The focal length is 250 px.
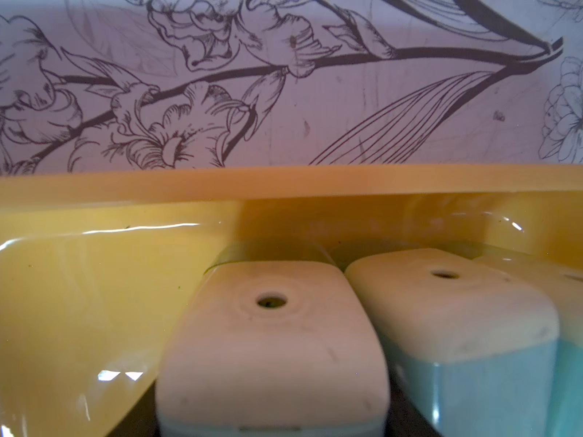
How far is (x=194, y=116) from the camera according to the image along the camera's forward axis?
4.79 inches

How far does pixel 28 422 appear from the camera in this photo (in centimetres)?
12.5

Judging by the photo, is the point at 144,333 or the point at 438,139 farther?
the point at 438,139

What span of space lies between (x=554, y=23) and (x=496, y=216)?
11.2 centimetres

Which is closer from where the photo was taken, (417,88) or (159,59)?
(159,59)

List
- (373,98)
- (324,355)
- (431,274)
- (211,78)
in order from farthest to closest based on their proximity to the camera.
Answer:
(373,98) > (211,78) > (431,274) > (324,355)

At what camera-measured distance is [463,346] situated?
7.4 centimetres

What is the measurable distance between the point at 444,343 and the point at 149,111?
147mm

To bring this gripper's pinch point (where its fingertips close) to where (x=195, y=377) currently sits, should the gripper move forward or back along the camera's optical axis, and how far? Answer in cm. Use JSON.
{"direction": "back", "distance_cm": 4.1}

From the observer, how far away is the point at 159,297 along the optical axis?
0.433 ft

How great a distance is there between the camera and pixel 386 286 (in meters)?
0.091

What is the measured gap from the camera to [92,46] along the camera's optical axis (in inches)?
4.20

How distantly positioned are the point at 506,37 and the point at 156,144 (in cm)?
20.7

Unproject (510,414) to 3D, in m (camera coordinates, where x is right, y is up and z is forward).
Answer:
(0.066, -0.056, 0.081)

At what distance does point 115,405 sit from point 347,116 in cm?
20.5

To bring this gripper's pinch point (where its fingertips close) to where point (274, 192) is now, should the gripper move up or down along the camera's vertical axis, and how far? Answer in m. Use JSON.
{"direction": "up", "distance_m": 0.056}

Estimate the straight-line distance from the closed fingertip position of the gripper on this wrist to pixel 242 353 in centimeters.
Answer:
4.4

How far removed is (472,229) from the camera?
163 millimetres

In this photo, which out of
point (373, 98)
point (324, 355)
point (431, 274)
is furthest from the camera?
point (373, 98)

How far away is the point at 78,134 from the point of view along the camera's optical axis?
11.1cm

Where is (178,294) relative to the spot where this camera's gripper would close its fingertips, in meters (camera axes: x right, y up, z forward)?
(-0.057, 0.009, 0.038)

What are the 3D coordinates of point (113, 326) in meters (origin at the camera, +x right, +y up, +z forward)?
(-0.099, -0.056, 0.130)

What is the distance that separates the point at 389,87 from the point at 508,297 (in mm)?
111

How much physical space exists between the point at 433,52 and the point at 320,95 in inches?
2.73

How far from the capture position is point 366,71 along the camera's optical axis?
13.7 cm

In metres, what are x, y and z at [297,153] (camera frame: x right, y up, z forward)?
(0.003, 0.034, 0.137)

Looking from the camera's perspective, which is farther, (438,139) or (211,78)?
(438,139)
